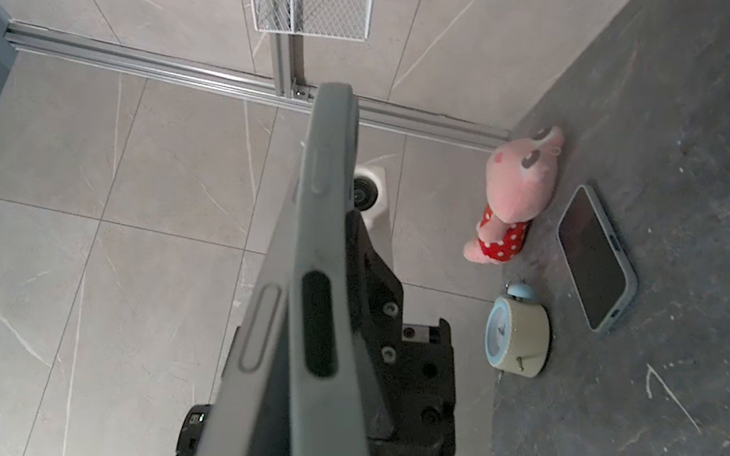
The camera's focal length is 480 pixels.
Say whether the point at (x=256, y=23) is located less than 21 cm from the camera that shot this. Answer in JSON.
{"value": false}
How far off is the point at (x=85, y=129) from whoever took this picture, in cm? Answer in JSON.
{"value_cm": 85.0}
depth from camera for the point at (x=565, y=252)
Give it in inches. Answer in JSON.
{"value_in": 22.6}
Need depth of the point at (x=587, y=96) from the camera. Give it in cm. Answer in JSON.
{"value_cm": 60.1}
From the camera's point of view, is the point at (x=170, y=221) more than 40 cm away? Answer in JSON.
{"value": true}
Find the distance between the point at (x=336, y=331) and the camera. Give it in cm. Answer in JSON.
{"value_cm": 7.9}
